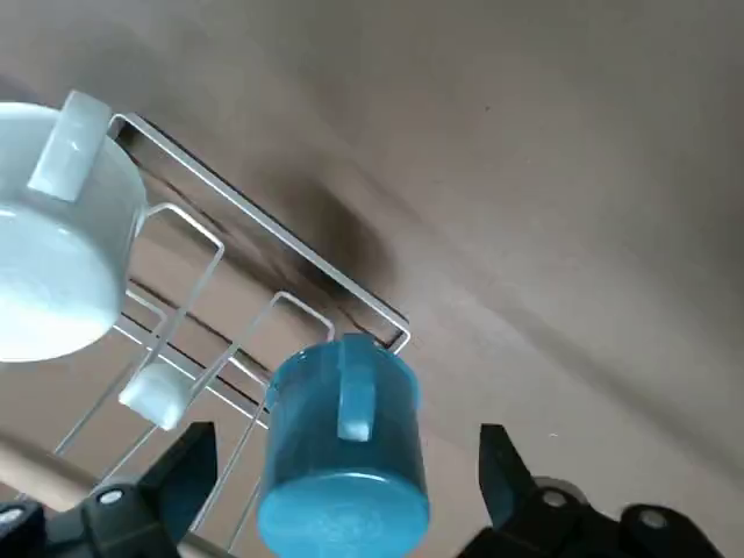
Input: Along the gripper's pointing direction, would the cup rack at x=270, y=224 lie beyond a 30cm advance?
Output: No.
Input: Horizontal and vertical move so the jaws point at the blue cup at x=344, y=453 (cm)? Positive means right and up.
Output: -0.2, -0.9
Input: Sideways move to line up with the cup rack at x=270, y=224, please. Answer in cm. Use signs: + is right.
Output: -6.3
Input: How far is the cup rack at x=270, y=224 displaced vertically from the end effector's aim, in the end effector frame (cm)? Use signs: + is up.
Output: 7.2
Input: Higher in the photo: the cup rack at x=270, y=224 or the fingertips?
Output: The cup rack at x=270, y=224.
